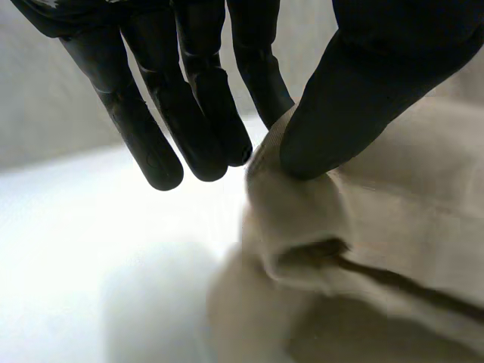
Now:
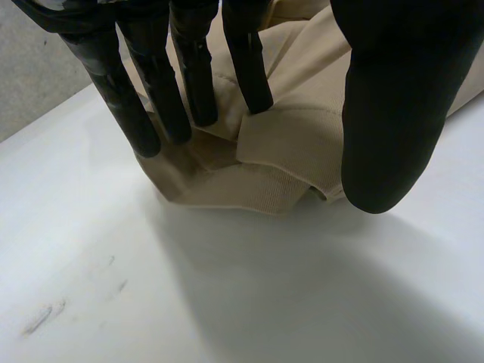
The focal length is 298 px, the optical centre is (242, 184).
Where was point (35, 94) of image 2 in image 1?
out of view
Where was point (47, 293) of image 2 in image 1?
out of view
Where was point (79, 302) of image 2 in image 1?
out of view
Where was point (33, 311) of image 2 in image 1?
out of view
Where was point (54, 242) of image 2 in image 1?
out of view
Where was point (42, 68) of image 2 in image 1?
out of view
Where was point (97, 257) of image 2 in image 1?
out of view
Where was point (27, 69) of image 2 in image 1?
out of view
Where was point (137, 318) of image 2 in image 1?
out of view
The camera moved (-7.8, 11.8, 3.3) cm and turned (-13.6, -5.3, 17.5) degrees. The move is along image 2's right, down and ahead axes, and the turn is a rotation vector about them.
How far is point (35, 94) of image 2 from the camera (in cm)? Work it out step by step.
In image 1: out of view, so can't triangulate
Estimated depth ~ 58.3 cm
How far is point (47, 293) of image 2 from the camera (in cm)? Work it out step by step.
In image 1: out of view, so can't triangulate
Estimated depth ~ 17.1 cm
